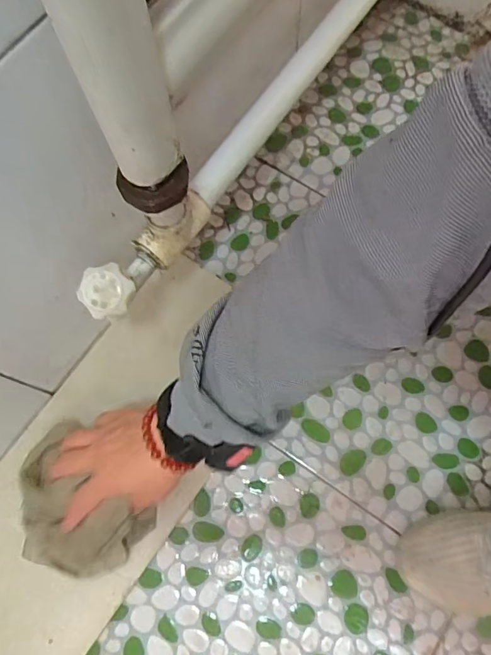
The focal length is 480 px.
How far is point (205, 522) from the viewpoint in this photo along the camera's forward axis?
0.517 metres

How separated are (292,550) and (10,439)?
338mm

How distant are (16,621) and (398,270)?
0.529 m

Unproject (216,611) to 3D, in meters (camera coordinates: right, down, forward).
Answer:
(-0.030, 0.295, 0.496)

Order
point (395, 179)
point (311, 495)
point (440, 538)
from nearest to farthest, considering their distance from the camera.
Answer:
point (395, 179), point (440, 538), point (311, 495)

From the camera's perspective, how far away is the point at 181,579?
504 mm

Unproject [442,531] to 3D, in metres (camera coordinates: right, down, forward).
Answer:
(0.194, 0.202, 0.471)

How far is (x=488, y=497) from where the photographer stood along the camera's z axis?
51.9 centimetres

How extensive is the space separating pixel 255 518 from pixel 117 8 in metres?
0.468

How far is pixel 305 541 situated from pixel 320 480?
6.5cm

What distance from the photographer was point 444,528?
472 millimetres

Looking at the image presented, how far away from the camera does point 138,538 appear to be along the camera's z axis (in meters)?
0.498

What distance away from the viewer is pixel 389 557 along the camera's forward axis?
0.503m

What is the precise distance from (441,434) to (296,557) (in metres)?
0.209

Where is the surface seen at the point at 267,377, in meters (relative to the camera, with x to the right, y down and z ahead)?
(0.014, 0.031, 0.294)

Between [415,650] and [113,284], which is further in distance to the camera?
[415,650]

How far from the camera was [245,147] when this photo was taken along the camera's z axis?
1.573ft

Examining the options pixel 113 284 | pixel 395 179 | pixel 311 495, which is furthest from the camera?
pixel 311 495

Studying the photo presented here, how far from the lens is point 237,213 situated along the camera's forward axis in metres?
0.621

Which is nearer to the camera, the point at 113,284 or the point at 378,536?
the point at 113,284

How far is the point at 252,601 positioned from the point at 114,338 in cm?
32.4

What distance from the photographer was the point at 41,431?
547mm

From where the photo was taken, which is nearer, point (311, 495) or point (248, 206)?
point (311, 495)
